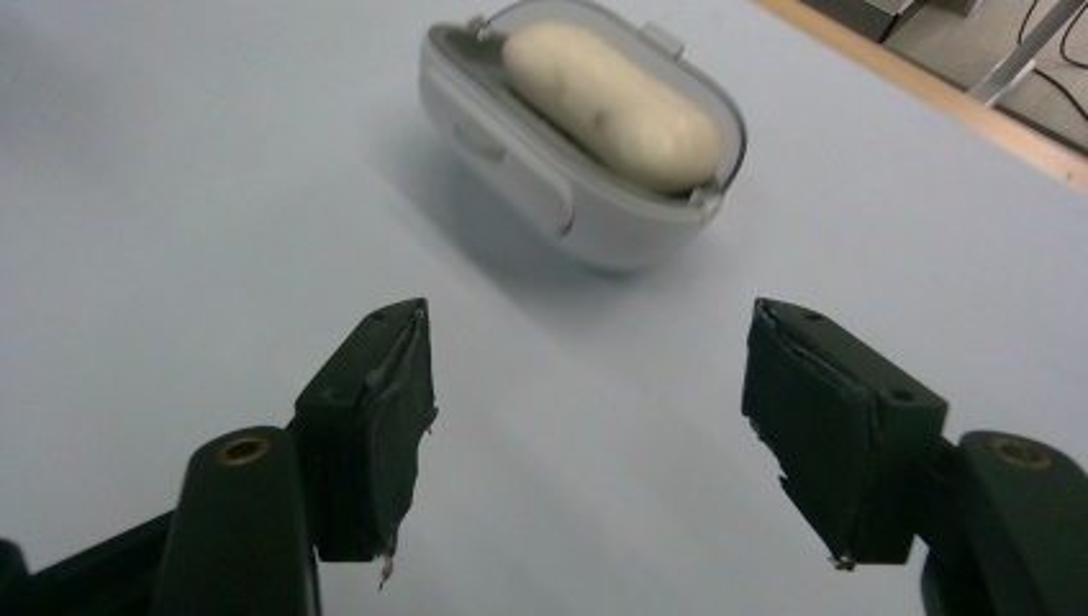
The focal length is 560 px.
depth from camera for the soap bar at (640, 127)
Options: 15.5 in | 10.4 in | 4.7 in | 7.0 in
7.0 in
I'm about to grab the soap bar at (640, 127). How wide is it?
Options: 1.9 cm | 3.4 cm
3.4 cm
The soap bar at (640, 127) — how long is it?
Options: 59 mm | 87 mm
87 mm
